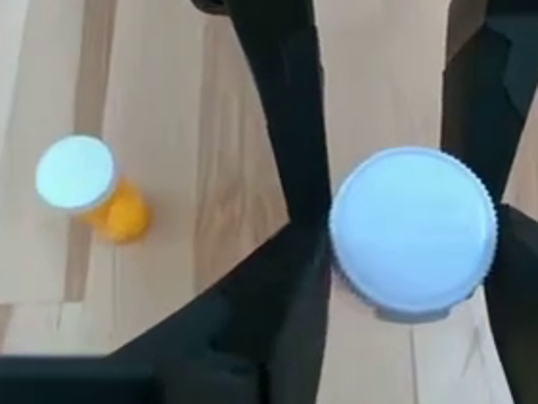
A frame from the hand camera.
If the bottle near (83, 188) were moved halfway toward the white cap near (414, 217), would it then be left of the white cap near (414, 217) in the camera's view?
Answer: Yes.
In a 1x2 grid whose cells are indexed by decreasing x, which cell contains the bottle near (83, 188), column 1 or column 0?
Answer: Column 1.
